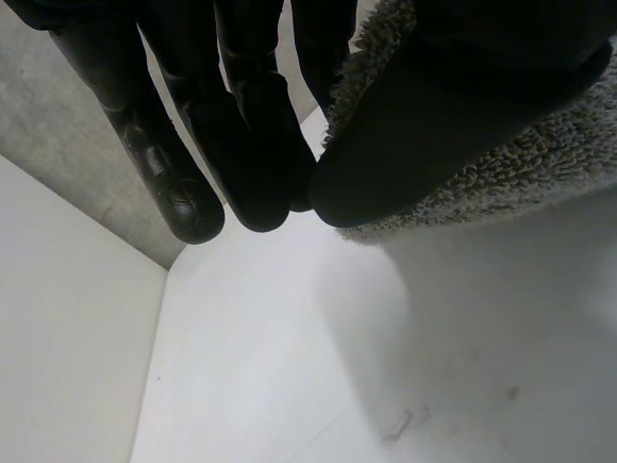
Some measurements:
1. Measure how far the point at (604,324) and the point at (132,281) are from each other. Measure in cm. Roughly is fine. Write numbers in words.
Sixty-one centimetres.
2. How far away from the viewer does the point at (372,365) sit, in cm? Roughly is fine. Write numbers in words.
Twenty-three centimetres.
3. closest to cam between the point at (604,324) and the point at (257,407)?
The point at (604,324).
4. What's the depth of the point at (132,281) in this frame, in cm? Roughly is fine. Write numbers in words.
Sixty-three centimetres.
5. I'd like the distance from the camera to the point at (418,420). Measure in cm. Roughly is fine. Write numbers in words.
Eighteen centimetres.
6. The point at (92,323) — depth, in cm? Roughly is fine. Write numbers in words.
Fifty centimetres.
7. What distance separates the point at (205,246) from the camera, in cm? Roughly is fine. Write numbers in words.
Sixty-six centimetres.
